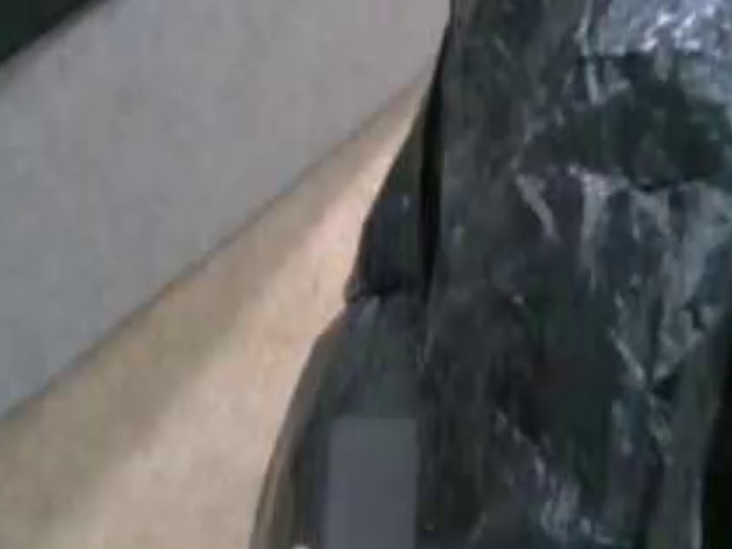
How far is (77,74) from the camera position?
452 mm

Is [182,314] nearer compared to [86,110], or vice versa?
[86,110]

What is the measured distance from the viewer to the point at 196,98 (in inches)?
21.04

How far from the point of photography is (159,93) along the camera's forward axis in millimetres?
506

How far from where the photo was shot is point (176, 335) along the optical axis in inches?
22.58

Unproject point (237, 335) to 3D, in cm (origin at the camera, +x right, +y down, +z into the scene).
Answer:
(-8.7, 3.2, 58.0)

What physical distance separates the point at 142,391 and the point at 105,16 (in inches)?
7.16

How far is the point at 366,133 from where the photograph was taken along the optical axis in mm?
715

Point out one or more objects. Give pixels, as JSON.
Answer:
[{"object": "black bag", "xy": [605, 274]}]

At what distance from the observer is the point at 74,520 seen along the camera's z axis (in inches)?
19.12

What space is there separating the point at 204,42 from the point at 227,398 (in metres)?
0.165

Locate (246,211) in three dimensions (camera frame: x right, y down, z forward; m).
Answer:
(-0.087, -0.033, 0.627)

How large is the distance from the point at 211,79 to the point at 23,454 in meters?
0.206

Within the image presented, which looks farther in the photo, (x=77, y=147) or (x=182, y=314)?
(x=182, y=314)

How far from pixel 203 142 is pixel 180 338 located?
3.89 inches

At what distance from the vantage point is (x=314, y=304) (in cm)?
60.2

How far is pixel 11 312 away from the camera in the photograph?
48.4 centimetres
